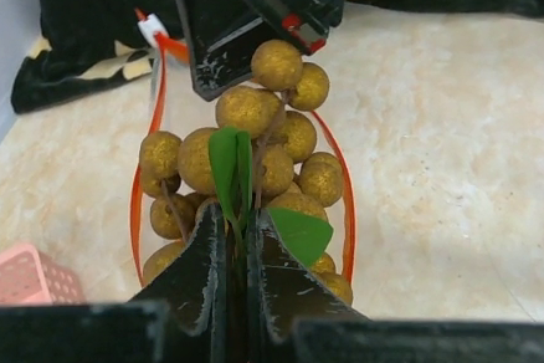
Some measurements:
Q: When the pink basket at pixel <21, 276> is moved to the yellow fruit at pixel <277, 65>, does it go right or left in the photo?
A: Right
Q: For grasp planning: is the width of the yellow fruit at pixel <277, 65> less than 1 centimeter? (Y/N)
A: N
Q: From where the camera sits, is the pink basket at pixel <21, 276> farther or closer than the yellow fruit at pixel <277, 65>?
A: Farther
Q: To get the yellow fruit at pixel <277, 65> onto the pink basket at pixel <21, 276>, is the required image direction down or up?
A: Down
